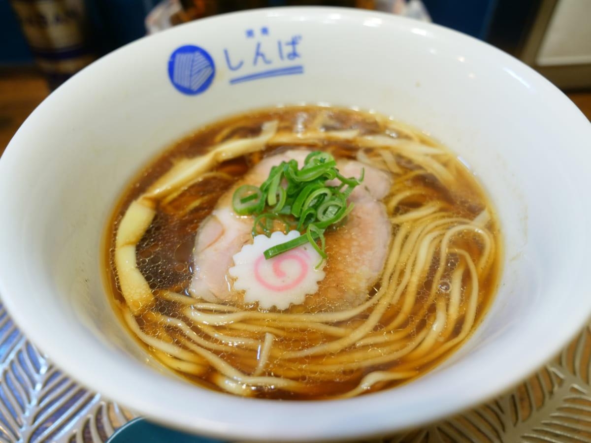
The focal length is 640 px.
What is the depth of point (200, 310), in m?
0.24
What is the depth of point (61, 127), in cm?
24.4
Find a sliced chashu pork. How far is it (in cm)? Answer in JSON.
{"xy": [340, 247], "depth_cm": 26.1}
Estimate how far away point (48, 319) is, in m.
0.19
